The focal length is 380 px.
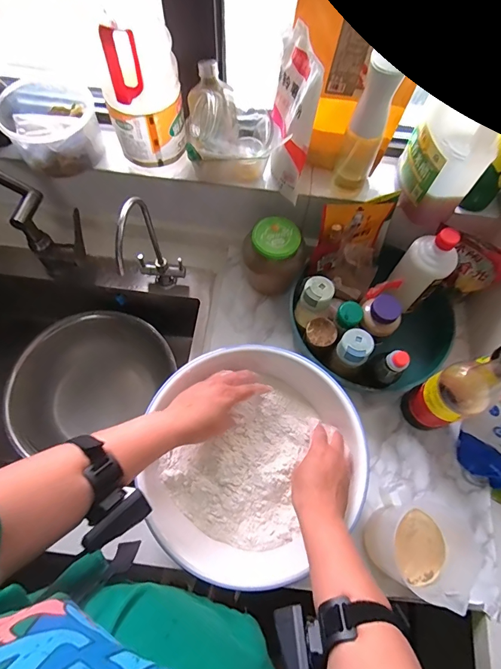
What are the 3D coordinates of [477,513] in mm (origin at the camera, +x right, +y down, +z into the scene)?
(373, 293, 627)

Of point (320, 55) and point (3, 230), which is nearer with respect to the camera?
point (320, 55)

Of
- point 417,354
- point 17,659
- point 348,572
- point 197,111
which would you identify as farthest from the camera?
point 417,354

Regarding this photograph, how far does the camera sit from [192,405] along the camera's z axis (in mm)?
515

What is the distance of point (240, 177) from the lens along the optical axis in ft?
2.17

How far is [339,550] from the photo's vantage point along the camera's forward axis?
0.41m

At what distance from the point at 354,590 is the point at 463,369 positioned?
12.71 inches

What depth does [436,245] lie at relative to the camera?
58.5cm

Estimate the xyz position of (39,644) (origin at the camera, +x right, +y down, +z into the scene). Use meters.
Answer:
(-0.118, 0.173, 0.213)

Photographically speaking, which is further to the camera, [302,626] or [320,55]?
[320,55]

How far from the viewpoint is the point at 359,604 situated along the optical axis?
1.163 feet

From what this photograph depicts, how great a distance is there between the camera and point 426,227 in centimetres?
64.3

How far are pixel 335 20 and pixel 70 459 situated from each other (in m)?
0.61

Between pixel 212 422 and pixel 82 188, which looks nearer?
pixel 212 422

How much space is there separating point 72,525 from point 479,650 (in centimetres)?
62.7

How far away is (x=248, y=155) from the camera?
24.63 inches

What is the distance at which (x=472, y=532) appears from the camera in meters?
0.61

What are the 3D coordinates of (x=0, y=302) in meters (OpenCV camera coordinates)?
(-0.637, -0.081, 0.972)

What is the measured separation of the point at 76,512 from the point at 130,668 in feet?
0.59

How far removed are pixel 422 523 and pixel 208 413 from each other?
1.167ft

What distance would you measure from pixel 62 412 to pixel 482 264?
0.85 metres

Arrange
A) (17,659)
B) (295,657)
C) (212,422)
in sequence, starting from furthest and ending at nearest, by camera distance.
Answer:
(212,422) → (295,657) → (17,659)

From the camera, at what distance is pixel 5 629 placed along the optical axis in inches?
8.69
